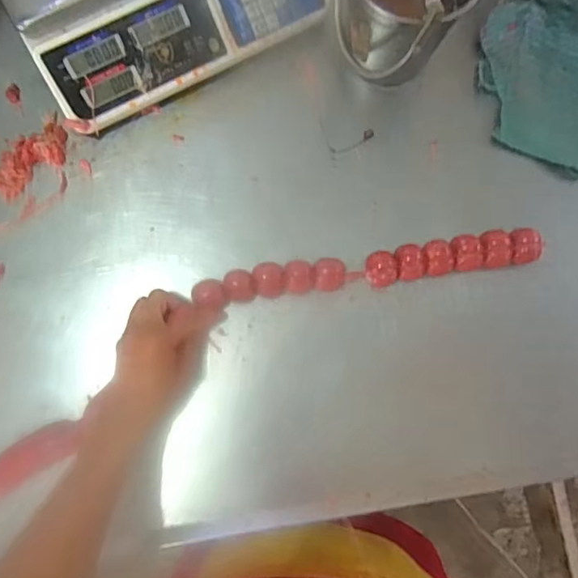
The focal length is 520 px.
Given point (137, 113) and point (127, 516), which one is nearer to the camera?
point (127, 516)

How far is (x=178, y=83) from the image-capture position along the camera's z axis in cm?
57.8

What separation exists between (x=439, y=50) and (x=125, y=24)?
35.8 cm

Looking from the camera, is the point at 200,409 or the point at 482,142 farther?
the point at 482,142

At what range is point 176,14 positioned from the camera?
548 millimetres

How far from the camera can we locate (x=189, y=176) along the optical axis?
0.595 metres

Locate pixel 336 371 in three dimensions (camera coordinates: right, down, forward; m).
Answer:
(0.052, 0.091, 0.574)

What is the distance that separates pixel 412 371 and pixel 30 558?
15.86 inches

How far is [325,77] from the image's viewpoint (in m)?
0.616

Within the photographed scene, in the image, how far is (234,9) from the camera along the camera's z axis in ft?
1.858

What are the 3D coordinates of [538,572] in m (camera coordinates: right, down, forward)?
(0.631, 0.717, 1.327)

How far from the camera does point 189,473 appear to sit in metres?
0.540

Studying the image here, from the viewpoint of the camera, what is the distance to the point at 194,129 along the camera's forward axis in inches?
23.69

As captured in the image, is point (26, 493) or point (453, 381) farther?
point (453, 381)

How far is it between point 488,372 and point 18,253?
54.7cm

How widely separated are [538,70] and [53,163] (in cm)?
55.9

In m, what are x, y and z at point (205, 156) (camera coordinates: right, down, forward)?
(-0.098, -0.155, 0.600)

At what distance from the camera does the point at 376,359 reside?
0.580 m

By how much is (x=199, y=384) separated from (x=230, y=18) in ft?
1.326

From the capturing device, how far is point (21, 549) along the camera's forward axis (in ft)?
1.199

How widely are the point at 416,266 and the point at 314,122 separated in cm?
20.6
